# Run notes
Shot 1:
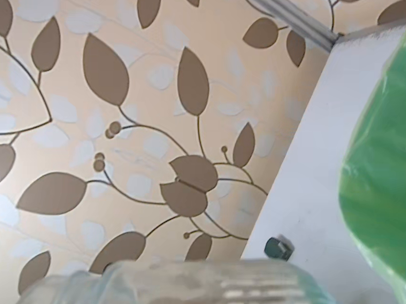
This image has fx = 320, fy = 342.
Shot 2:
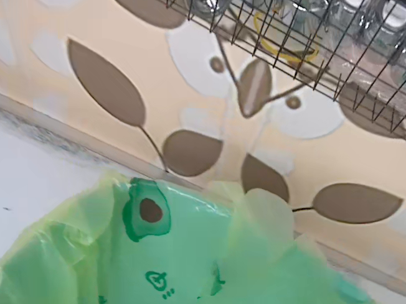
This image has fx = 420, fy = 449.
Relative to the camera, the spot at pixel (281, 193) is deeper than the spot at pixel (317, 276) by 12.1 in.
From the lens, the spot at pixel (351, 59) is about 9.9 in away.
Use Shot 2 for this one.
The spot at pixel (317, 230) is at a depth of 22.1 in.
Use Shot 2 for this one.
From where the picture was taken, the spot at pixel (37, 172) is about 22.6 in away.
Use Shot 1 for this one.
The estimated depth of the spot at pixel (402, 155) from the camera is 10.2 in.
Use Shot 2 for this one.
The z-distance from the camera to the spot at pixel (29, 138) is 24.0 in.
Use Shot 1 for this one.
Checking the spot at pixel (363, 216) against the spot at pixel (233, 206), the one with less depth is the spot at pixel (363, 216).
